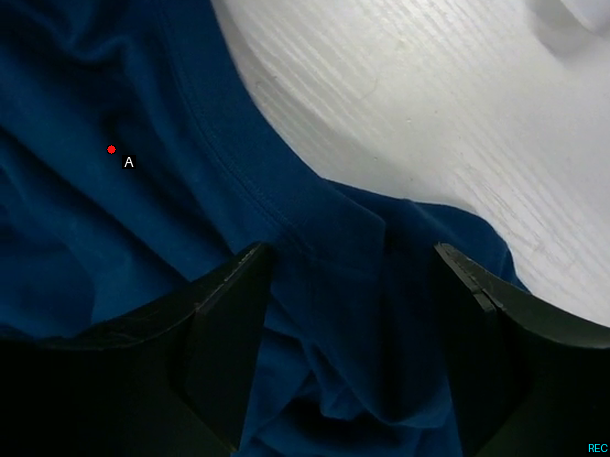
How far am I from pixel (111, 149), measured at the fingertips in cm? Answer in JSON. {"estimate_cm": 10.1}
